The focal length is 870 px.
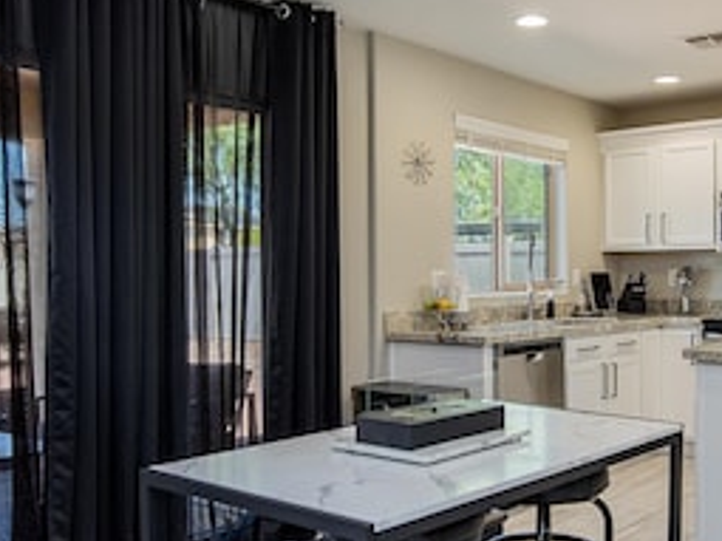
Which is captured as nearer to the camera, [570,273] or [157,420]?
[157,420]

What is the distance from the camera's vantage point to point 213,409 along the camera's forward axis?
383cm

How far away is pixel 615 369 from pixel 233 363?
253 centimetres

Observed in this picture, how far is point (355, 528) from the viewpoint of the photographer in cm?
162

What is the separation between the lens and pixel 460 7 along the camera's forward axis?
416 cm

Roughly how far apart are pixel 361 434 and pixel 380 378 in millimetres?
2483

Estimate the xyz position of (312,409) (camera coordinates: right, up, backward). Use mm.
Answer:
(-199, -648, -4149)

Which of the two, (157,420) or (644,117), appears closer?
(157,420)

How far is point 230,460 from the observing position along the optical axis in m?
2.21

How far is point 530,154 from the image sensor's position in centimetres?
578

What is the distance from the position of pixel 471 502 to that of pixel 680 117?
523 centimetres

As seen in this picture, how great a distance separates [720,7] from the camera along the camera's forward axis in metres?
3.92

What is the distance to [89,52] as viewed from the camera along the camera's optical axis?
3387mm

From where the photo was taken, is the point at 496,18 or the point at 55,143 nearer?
the point at 55,143

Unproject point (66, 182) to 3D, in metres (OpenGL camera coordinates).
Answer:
(-1.02, 0.31, -3.31)

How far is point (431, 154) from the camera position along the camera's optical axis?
498cm

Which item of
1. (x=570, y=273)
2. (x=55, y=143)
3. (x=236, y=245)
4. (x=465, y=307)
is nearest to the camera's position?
(x=55, y=143)

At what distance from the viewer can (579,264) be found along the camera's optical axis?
6.21m

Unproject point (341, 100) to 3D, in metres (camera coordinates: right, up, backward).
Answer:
(-0.08, 0.87, -4.53)

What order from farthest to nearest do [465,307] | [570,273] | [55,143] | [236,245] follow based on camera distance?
[570,273], [465,307], [236,245], [55,143]

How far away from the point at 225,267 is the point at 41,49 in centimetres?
110

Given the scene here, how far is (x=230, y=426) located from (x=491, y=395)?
1.35 metres

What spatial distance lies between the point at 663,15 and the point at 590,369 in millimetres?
2102
